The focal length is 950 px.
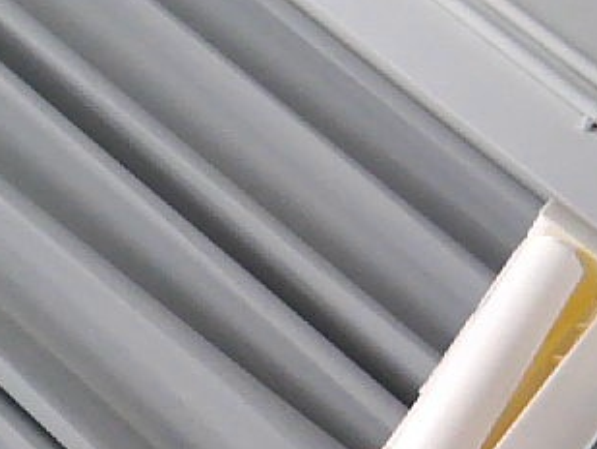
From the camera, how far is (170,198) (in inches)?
40.38

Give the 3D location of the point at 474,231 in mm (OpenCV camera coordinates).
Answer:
(197, 7, 1056)

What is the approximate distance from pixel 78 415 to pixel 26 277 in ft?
0.510

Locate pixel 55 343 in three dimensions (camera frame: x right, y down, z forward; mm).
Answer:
(-229, 113, 924)

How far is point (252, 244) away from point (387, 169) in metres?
0.192

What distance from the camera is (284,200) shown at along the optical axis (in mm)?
1040

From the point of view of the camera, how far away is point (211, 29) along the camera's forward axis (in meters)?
1.135

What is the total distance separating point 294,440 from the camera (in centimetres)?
86.3

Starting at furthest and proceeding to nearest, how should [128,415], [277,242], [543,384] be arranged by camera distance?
[277,242] > [128,415] > [543,384]

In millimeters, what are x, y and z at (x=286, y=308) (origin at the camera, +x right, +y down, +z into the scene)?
(-11, 84, 954)

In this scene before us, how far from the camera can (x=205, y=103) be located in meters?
1.074

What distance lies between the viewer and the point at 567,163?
1.093 m

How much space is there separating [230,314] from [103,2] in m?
0.400

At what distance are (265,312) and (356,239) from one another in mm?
147

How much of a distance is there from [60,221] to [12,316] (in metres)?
0.111

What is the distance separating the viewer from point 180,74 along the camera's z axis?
3.547 feet

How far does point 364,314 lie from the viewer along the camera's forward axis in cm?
95.6

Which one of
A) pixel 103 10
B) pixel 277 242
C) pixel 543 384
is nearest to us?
pixel 543 384

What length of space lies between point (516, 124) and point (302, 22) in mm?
284

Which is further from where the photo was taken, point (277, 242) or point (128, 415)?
point (277, 242)

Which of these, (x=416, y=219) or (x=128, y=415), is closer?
(x=128, y=415)

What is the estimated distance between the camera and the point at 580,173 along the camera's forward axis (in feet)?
3.572

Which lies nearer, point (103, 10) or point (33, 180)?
point (33, 180)
